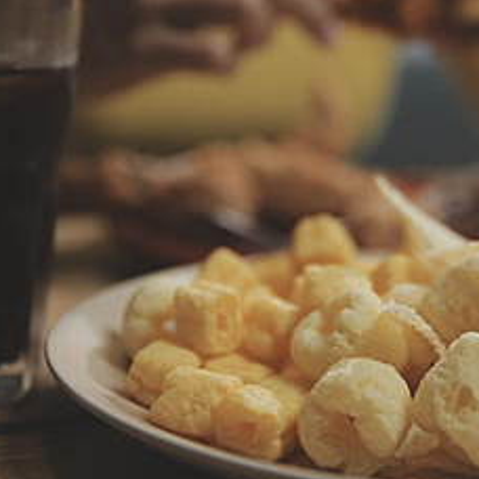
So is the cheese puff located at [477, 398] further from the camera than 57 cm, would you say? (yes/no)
No

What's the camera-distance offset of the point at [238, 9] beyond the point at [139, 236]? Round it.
14 cm

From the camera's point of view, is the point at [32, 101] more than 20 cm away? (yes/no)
Yes

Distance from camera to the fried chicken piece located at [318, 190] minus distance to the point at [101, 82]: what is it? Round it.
-20 cm

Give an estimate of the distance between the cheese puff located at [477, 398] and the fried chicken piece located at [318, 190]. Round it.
27 cm

